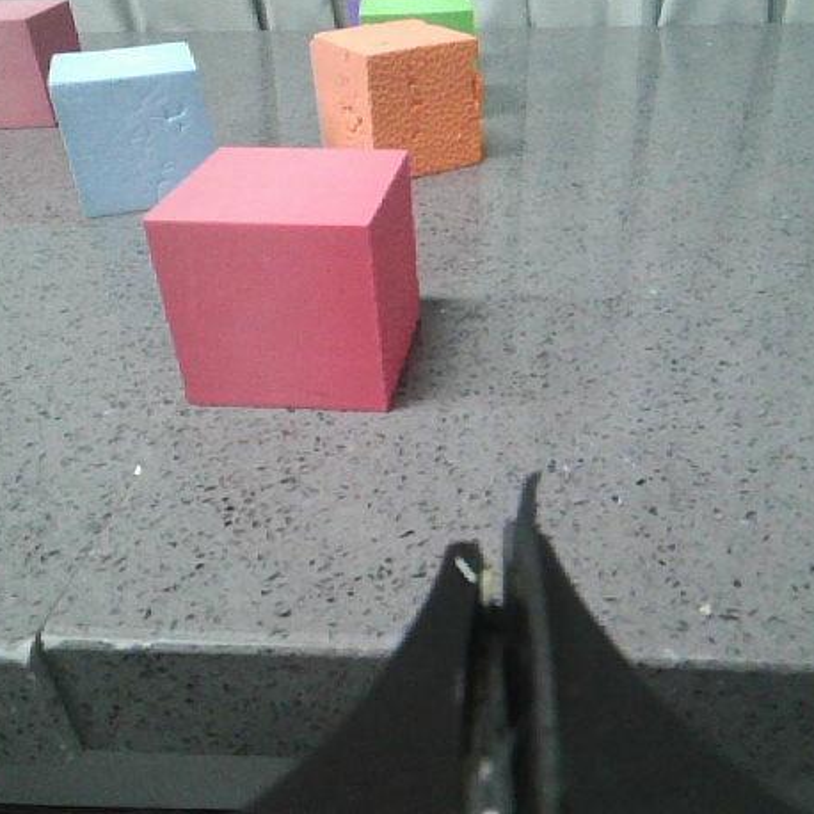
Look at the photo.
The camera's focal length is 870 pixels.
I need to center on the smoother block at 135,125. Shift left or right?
It's left for the smoother block at 135,125.
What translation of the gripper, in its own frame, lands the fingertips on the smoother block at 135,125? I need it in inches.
The gripper should go 6.2 in left, 1.4 in up and 11.8 in forward.
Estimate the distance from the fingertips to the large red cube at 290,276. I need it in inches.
Around 5.7 in, I'd say.
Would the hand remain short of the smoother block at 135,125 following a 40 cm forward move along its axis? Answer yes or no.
no
